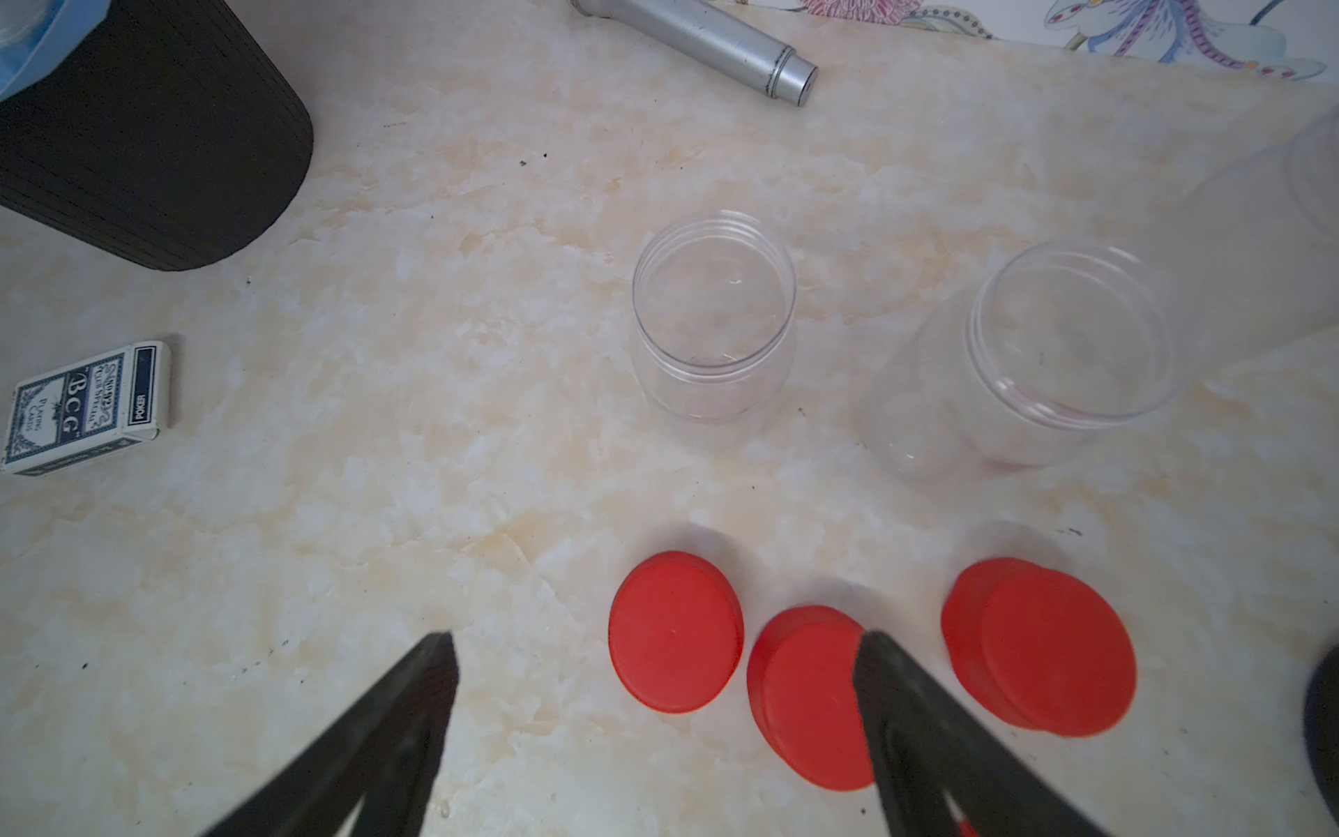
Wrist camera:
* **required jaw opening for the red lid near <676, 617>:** 6.6 cm
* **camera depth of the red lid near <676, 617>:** 23.1 cm
